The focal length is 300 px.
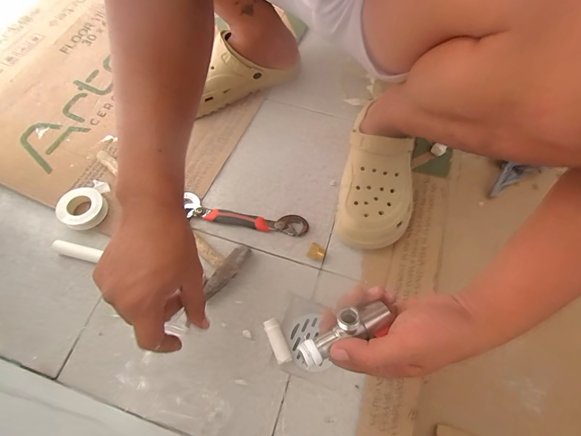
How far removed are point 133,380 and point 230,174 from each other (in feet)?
1.104

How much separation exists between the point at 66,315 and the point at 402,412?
0.482 metres

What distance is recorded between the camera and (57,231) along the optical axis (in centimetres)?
48.1

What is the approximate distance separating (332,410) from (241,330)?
0.161 m

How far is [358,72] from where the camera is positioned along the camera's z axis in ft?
2.062

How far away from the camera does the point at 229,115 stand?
0.594 metres

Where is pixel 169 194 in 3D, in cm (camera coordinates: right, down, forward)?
(-10.9, -2.1, 27.1)

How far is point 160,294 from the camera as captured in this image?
25.6 cm

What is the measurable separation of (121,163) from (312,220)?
0.305 metres

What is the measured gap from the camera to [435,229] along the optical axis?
1.602ft

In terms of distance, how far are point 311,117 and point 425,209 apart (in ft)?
0.901

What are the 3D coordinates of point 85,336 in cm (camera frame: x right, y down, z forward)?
(-29.0, 16.8, 42.8)

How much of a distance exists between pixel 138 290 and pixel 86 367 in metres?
0.269

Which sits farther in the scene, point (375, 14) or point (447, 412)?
point (447, 412)

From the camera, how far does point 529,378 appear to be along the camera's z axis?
0.418m

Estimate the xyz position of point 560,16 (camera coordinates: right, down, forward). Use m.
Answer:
(0.121, -0.090, 0.135)

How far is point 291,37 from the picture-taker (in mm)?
556

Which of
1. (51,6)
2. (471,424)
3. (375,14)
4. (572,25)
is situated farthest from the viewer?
(51,6)

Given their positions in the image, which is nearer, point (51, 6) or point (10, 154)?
point (10, 154)

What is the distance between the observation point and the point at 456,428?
38.3 centimetres

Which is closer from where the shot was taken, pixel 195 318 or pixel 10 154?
pixel 195 318

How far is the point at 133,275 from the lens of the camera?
0.247m

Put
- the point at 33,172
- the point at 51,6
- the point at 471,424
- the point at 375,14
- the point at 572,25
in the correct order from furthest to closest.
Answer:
1. the point at 51,6
2. the point at 33,172
3. the point at 471,424
4. the point at 375,14
5. the point at 572,25
